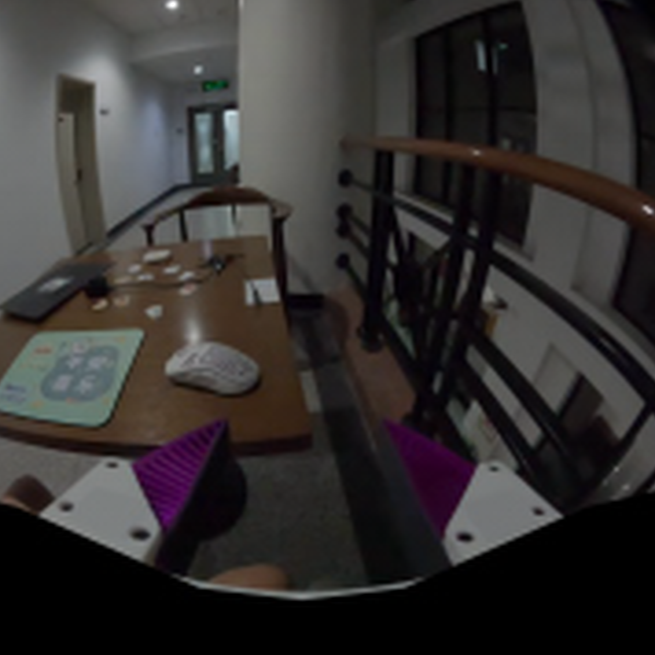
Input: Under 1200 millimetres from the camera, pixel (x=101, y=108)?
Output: No
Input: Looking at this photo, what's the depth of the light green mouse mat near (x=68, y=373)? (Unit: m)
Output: 0.357
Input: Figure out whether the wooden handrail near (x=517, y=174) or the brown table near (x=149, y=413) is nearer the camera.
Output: brown table
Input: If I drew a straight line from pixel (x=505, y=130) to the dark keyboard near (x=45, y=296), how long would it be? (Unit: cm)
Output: 503.2
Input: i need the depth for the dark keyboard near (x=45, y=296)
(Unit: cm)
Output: 53.2
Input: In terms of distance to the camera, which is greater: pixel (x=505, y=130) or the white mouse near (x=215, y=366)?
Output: pixel (x=505, y=130)
